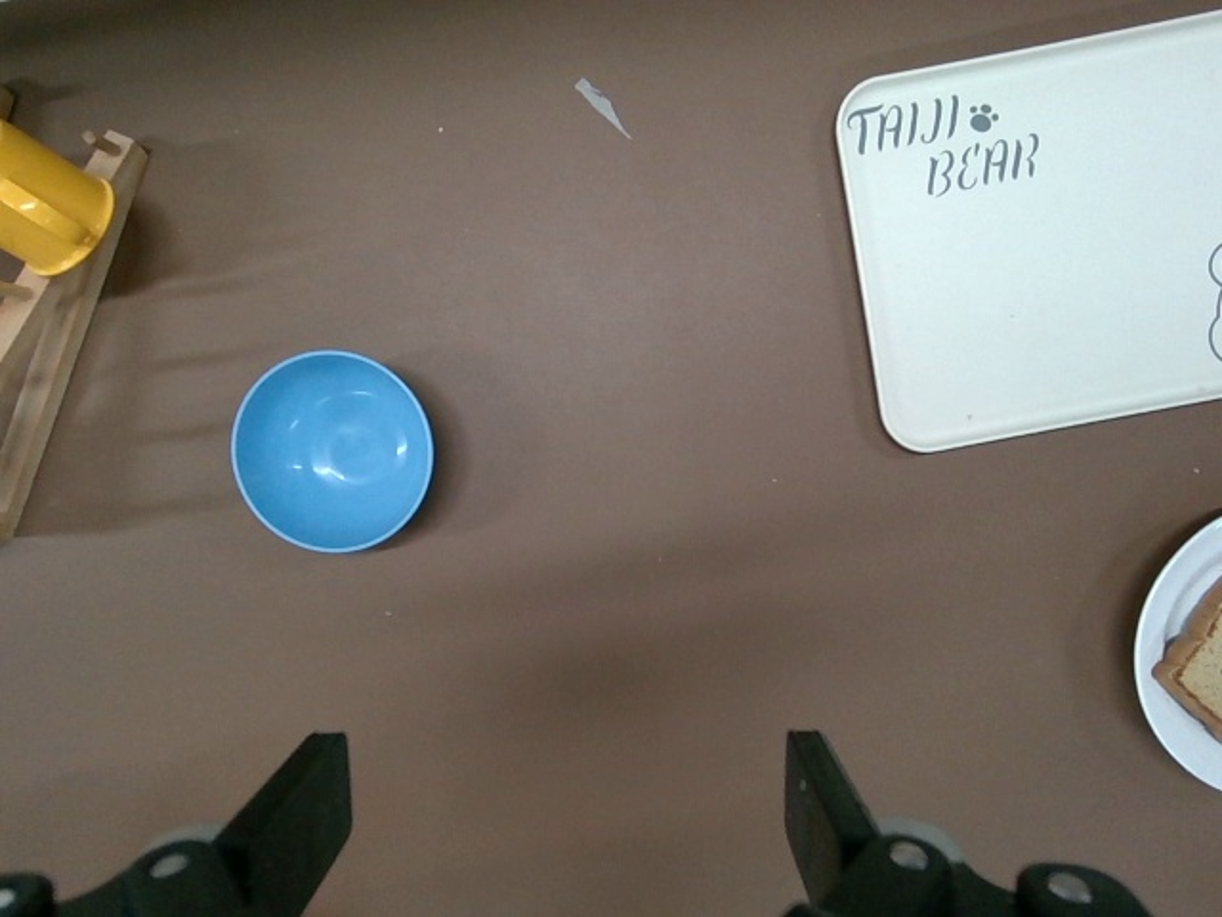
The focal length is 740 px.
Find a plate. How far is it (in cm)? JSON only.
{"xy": [1194, 568], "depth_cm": 52.0}
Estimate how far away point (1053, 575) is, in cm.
54.0
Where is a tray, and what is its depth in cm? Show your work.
Location: (1033, 190)
Edges: (1020, 50), (1089, 420)
Apparent size = √((1089 − 1020)² + (420 − 50)²) = 376 px
Physical size ≈ 26.4 cm
Depth = focal length × physical size / apparent size = 740 × 26.4 / 376 = 52.0 cm
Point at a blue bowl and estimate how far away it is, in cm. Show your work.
Location: (333, 440)
Edges: (231, 451), (432, 451)
Apparent size = 432 − 231 = 201 px
Physical size ≈ 13.0 cm
Depth = focal length × physical size / apparent size = 740 × 13.0 / 201 = 47.9 cm
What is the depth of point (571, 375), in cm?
53.2
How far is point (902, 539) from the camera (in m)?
0.539
